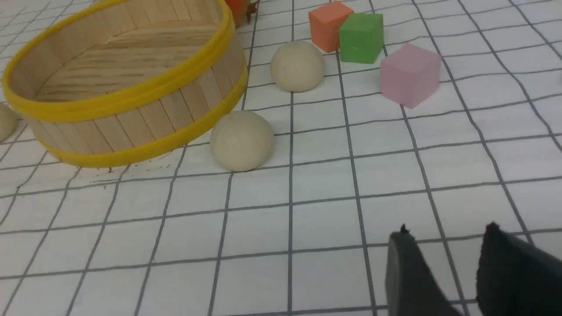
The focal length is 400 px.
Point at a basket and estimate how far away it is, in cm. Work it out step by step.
Pixel: (131, 114)
Edge pixels: (20, 114), (239, 42)
Size in pixels = √((239 - 20)² + (114 - 42)²) = 231 px
True size ≈ 20.0 cm
Distance from the camera = focal length · true size / size in pixels = 400 · 20.0 / 231 = 34.6 cm
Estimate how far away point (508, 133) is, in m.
0.289
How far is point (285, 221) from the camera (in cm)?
27.5
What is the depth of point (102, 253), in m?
0.291
